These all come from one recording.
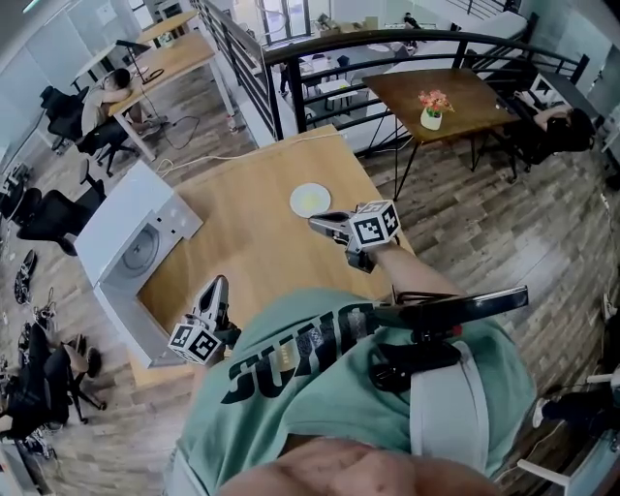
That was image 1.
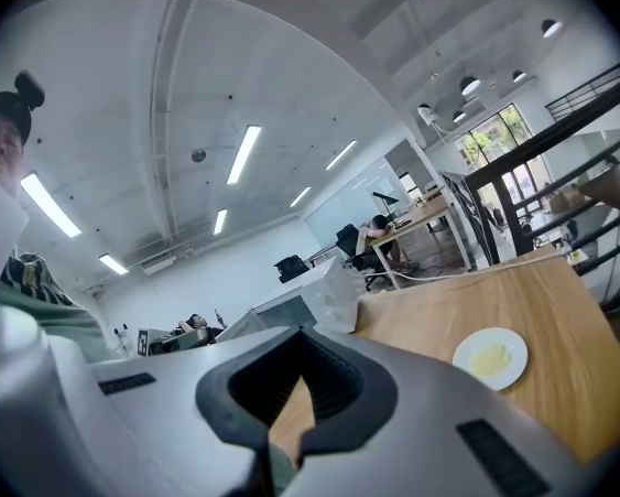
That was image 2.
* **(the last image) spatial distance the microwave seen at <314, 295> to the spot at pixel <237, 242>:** 5.5 metres
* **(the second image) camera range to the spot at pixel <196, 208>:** 3.9 metres
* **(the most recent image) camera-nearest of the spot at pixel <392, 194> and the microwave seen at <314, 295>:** the microwave seen at <314, 295>
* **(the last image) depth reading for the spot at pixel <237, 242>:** 5.5 metres
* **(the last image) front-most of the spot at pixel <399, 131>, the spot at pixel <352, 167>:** the spot at pixel <399, 131>
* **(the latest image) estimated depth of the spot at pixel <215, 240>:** 4.9 metres
